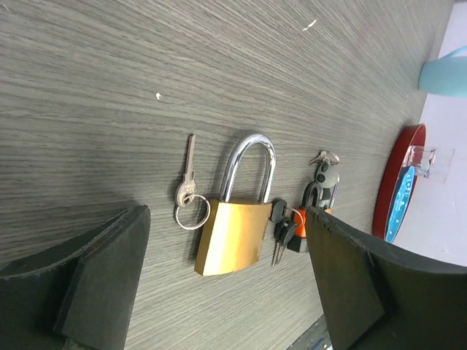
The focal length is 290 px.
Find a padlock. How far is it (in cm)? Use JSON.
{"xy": [234, 230], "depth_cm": 19.5}
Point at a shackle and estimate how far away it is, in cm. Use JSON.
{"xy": [253, 138], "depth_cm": 19.5}
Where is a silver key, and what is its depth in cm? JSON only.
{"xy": [187, 189], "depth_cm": 17.1}
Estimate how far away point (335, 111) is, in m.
0.315
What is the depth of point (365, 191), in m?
0.500
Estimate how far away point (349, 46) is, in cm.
30.3
